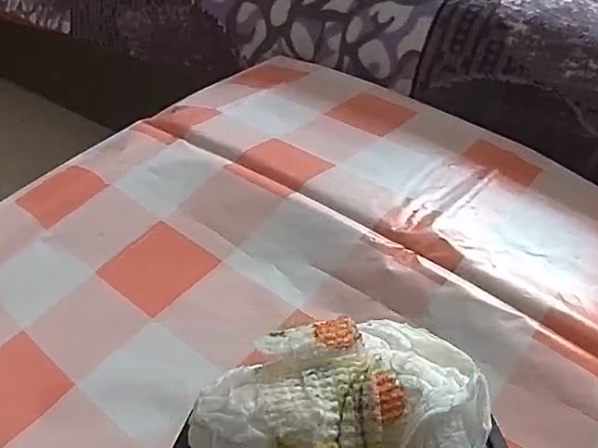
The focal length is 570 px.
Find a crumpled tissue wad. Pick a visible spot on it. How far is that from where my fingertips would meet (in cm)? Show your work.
Where the fingertips would meet: at (339, 430), depth ≈ 13.1 cm
Crumpled tissue wad: at (340, 426), depth ≈ 9.1 cm
Ahead = object depth − fingertip depth = 9.1 − 13.1 = -4.0 cm
Right of the fingertips ≈ 0.0 cm
Down from the fingertips ≈ -1.1 cm
Distance = √(ahead² + right² + down²) = √((-4.0)² + 0.0² + (-1.1)²) = 4.1 cm
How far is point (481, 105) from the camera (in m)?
0.452
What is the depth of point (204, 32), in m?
0.584
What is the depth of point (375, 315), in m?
0.305
